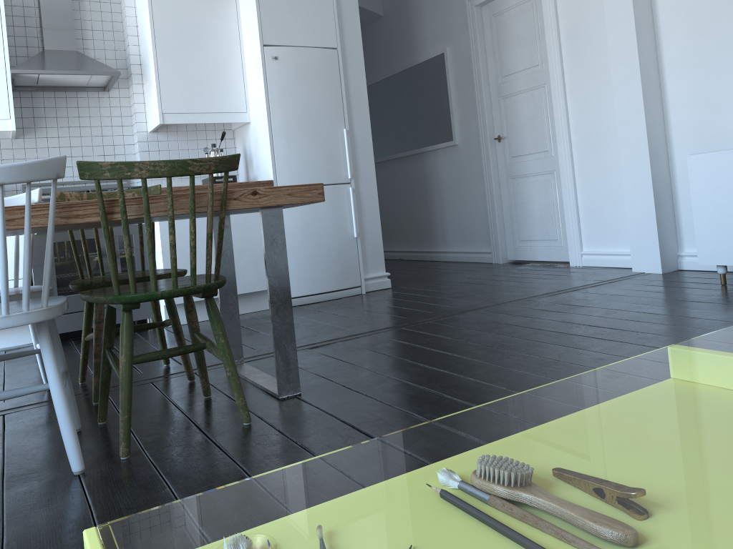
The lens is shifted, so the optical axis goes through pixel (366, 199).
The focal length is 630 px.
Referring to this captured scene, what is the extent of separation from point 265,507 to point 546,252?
4.93 meters

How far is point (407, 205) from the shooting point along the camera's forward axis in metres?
6.97

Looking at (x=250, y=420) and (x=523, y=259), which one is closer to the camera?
(x=250, y=420)

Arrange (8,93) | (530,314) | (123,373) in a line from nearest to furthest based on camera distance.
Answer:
(123,373)
(530,314)
(8,93)

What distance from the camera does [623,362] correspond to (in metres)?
6.23

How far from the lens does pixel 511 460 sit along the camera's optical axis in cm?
841

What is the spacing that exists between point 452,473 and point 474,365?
696 cm

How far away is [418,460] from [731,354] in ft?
17.6

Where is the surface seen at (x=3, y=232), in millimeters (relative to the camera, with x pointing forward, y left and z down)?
(1561, 898, 82)

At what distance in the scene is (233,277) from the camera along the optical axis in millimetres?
2700

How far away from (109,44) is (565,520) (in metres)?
8.17

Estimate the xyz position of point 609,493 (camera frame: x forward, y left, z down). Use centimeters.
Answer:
(836, -322, 391)

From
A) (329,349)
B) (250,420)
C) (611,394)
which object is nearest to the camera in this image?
(250,420)

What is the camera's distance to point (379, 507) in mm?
8627

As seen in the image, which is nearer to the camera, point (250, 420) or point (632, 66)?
point (250, 420)

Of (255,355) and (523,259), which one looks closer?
(255,355)

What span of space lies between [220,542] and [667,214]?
7185mm

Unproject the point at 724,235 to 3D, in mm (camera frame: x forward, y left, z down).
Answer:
(3363, -1908, 193)

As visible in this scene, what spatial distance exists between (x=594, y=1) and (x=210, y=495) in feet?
21.7

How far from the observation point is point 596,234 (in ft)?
15.7

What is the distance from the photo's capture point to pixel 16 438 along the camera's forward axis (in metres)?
2.01

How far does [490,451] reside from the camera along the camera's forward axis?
8.31 meters

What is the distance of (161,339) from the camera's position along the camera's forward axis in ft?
9.22
